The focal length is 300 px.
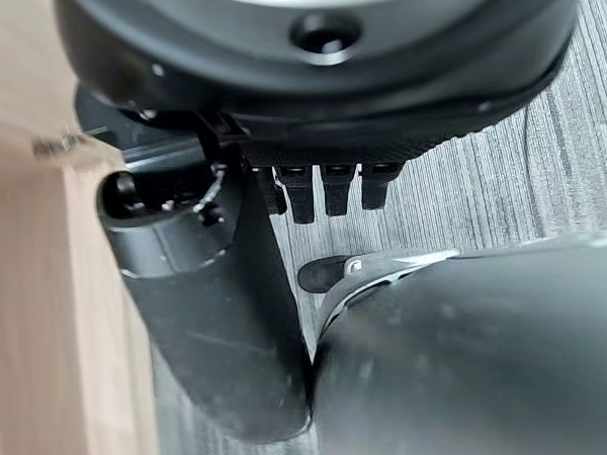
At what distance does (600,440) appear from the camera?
4.0 centimetres

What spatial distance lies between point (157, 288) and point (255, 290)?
0.020 metres

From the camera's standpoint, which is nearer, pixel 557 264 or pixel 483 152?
pixel 557 264

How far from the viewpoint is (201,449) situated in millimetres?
608

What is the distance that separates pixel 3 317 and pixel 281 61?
0.890 meters

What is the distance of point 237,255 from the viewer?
0.063 metres

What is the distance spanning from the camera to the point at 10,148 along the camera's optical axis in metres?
0.506

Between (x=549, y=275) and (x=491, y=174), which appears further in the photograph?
(x=491, y=174)

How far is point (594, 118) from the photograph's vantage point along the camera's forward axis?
0.535m

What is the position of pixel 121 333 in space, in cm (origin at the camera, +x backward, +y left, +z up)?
(-58.7, 35.6, -20.8)

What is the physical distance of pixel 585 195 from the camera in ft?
1.730

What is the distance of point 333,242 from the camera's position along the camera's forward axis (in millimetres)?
602

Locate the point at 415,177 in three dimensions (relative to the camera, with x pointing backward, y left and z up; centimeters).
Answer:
(-58.3, -21.3, 9.5)

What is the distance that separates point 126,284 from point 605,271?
0.322 feet

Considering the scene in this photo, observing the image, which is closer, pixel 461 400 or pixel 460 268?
pixel 461 400

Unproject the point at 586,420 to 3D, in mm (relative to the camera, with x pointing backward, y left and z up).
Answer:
(-43, -42, -28)

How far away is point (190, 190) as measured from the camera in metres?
0.064

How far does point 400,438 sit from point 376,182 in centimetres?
8.1

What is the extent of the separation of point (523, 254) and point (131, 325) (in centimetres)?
69.5

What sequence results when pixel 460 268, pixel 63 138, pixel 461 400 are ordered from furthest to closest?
1. pixel 63 138
2. pixel 460 268
3. pixel 461 400

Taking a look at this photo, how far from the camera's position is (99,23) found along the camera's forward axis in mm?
42

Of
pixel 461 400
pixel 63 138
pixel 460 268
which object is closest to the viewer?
pixel 461 400
